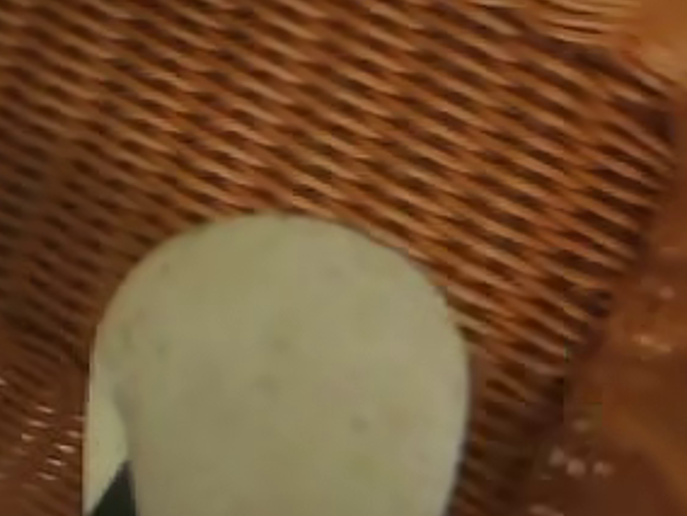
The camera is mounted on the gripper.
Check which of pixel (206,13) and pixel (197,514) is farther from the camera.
Pixel (206,13)
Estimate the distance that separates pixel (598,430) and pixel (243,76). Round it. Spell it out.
Eleven centimetres
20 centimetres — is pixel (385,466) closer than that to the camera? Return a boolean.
True
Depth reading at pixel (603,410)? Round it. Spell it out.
Twenty-six centimetres
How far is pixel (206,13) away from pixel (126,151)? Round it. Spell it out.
Four centimetres
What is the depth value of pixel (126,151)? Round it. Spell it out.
Twenty-nine centimetres
